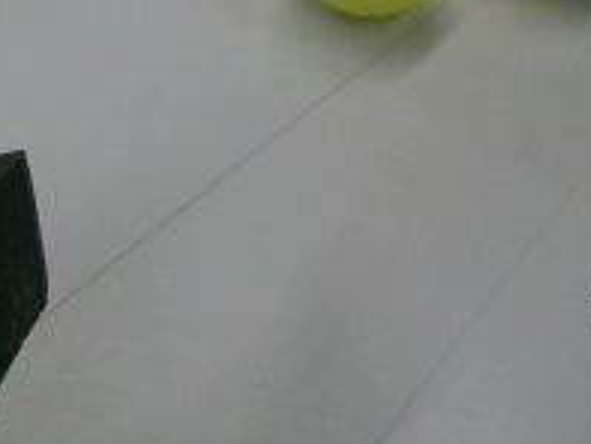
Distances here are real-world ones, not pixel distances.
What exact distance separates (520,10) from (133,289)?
217mm

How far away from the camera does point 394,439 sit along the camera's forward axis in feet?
0.552

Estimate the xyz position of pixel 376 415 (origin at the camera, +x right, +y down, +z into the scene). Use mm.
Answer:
(22, 52, 172)

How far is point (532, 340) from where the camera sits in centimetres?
19.1

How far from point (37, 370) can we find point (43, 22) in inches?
6.03

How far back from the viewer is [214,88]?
0.246 meters

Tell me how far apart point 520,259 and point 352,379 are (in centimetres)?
7.2

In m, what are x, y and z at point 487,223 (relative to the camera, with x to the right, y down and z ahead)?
(0.064, 0.001, 0.217)

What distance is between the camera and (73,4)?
0.884 ft

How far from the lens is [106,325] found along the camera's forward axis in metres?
0.180

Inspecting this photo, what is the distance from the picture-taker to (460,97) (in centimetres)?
25.6

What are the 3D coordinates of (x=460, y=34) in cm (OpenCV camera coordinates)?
(7.1, -8.0, 28.2)

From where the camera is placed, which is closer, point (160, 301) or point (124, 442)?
point (124, 442)

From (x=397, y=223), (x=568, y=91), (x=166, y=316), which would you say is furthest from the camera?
(x=568, y=91)

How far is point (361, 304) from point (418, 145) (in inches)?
2.87

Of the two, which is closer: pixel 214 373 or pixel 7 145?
pixel 214 373

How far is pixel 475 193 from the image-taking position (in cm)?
22.5

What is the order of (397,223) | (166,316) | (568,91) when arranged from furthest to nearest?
(568,91) > (397,223) > (166,316)

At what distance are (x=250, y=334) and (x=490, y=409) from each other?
0.226 ft

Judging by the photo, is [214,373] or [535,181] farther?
[535,181]

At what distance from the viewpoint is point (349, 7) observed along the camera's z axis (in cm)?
26.3

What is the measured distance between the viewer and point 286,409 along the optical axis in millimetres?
170

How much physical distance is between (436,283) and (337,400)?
0.051 metres
